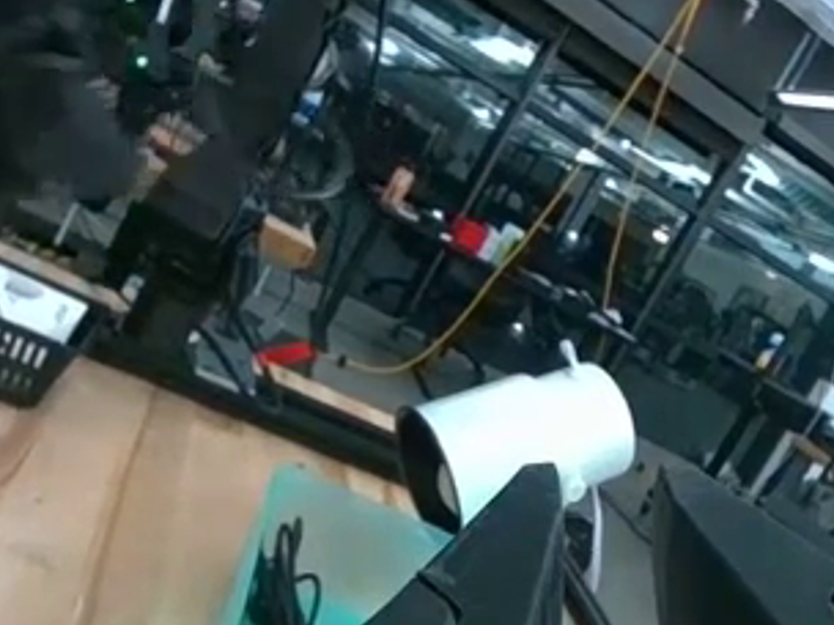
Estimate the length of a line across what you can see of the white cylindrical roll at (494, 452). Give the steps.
Physical size ≈ 17.1 cm
Edges: (410, 488), (623, 400)
Size in pixels = √((623 − 410)² + (488 − 400)²) = 230 px
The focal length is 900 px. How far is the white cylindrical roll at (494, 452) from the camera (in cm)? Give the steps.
Depth = focal length × physical size ÷ size in pixels = 900 × 17.1 ÷ 230 = 66.9 cm
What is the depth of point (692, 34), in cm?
445.5
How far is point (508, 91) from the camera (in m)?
4.260
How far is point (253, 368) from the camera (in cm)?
75.8
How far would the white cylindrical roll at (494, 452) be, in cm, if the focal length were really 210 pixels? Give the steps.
Depth = focal length × physical size ÷ size in pixels = 210 × 17.1 ÷ 230 = 15.6 cm
